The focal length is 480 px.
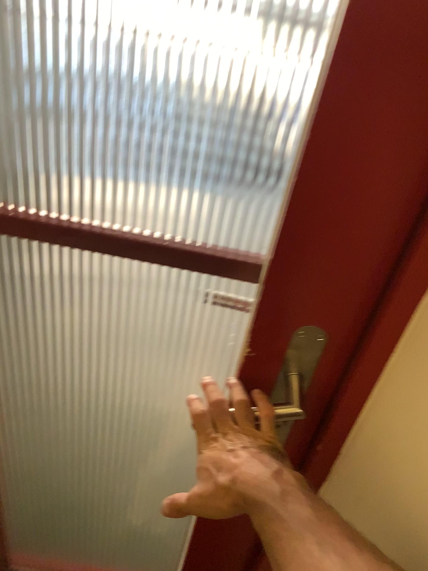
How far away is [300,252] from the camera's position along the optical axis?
47 cm

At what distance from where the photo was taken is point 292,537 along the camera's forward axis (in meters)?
0.34

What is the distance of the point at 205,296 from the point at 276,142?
19.7 inches

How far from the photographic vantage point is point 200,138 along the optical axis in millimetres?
1148

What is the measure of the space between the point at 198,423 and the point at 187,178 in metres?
0.83

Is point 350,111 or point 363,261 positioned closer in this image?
point 350,111

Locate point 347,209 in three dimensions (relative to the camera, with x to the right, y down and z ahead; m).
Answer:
(0.12, -0.07, 0.44)

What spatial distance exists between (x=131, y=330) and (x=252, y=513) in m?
1.72

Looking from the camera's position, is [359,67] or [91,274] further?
[91,274]

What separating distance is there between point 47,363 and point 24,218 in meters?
1.39

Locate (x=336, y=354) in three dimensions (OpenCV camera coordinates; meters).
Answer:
(0.14, 0.08, 0.55)

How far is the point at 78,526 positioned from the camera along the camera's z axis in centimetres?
137

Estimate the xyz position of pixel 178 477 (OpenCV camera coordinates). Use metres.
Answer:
(-0.09, 0.48, 1.20)

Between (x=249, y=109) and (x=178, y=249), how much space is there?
580mm

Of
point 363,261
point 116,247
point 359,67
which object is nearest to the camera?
point 359,67

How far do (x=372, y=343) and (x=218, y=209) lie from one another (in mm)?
773

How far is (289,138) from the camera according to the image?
1036 millimetres

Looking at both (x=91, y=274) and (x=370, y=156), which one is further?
(x=91, y=274)

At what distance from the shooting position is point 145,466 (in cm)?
148

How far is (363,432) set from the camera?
51 centimetres

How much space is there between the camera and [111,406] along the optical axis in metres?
1.73

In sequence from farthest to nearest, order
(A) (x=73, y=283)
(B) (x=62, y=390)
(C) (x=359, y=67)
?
(A) (x=73, y=283)
(B) (x=62, y=390)
(C) (x=359, y=67)

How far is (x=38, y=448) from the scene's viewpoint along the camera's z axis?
1.55 metres
